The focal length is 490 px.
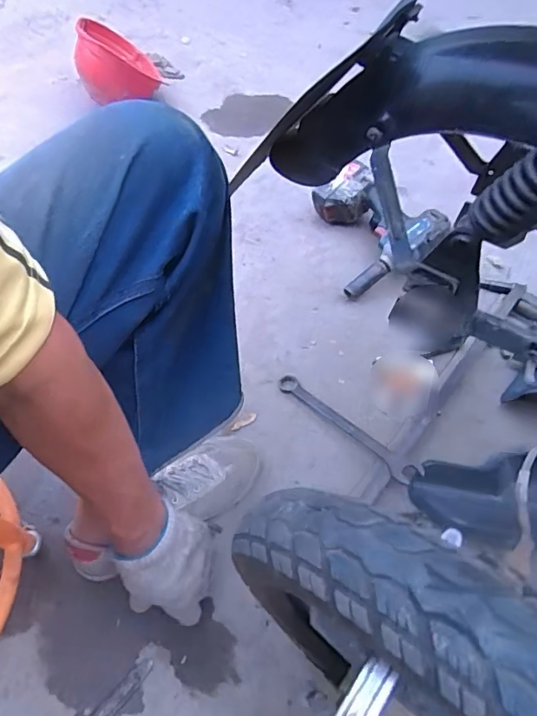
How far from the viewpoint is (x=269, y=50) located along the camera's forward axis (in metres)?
1.337

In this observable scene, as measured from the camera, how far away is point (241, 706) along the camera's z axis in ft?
1.755

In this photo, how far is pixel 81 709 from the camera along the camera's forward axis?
52.5 cm

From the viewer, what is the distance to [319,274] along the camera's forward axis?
887mm

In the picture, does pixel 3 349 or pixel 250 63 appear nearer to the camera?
pixel 3 349

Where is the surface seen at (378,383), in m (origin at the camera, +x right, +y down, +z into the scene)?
(0.165, 0.038, 0.765)

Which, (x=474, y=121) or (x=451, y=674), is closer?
(x=451, y=674)

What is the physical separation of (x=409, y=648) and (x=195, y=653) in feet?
1.392

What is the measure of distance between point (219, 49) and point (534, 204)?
1231mm

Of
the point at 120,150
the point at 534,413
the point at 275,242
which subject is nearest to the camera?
the point at 120,150

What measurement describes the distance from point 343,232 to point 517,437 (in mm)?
473

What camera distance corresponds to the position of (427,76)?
1.375ft

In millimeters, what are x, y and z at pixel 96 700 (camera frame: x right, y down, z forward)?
(-189, 376, 530)

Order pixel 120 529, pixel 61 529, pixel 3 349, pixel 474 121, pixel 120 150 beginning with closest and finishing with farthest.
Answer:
1. pixel 3 349
2. pixel 120 150
3. pixel 474 121
4. pixel 120 529
5. pixel 61 529

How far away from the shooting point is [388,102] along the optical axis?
0.442 meters

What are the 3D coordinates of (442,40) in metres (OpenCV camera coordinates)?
(0.141, -0.259, 0.411)

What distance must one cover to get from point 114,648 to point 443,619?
1.560 feet

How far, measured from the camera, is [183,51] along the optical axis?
1331mm

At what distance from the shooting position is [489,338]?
0.471 m

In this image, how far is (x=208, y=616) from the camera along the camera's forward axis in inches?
22.81

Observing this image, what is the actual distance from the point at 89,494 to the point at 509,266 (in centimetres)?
82.2
